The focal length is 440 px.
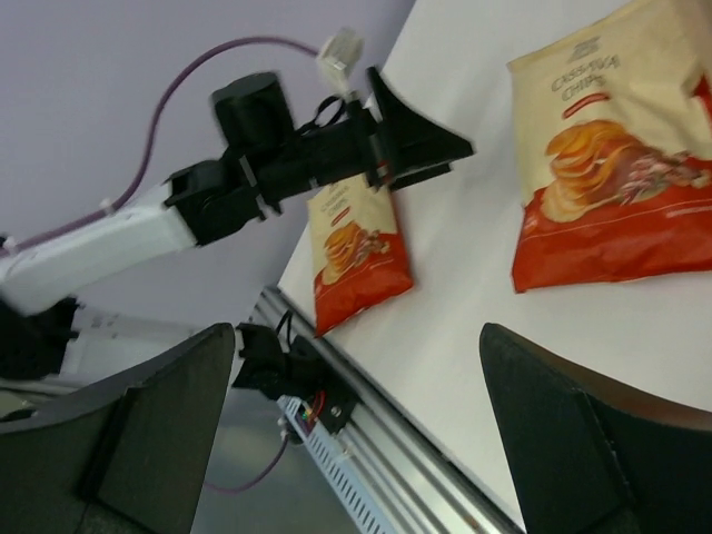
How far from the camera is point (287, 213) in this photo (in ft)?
2.917

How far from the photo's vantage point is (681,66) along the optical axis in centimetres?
37.2

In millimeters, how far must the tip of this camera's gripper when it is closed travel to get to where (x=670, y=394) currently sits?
311

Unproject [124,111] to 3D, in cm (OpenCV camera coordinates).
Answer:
(-37.9, -25.7, 69.2)

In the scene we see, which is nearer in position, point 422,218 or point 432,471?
point 432,471

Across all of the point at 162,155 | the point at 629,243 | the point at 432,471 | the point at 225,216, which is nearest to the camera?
the point at 629,243

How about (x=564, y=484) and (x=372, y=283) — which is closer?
(x=564, y=484)

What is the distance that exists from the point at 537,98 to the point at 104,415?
0.491 meters

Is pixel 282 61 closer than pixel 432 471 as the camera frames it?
No

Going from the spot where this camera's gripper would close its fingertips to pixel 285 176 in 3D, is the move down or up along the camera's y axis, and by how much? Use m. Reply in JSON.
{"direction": "up", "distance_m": 0.112}

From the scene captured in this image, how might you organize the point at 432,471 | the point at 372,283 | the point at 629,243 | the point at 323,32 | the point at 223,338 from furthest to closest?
1. the point at 323,32
2. the point at 372,283
3. the point at 432,471
4. the point at 629,243
5. the point at 223,338

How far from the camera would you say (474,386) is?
464 millimetres

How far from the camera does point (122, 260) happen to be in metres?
0.423

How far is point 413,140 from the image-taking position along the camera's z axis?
1.321 ft

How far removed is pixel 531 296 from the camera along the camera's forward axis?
1.469ft

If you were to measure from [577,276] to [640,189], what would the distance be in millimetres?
88

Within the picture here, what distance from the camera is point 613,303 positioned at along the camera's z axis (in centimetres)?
38.5

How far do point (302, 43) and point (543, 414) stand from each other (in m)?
0.849

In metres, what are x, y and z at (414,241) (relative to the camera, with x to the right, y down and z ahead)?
(0.075, -0.042, 0.610)

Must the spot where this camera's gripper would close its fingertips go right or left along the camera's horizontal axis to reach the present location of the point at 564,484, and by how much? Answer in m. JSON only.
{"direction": "right", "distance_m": 0.043}

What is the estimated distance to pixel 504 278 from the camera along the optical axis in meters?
0.480

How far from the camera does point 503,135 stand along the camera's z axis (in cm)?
55.0

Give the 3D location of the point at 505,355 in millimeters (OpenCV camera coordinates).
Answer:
(41, 24, 123)

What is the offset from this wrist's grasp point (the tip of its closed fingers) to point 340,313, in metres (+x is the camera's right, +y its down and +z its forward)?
(-0.026, 0.041, 0.486)

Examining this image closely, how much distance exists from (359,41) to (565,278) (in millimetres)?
308

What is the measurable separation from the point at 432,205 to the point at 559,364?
52.2 centimetres

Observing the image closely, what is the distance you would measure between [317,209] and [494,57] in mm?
357
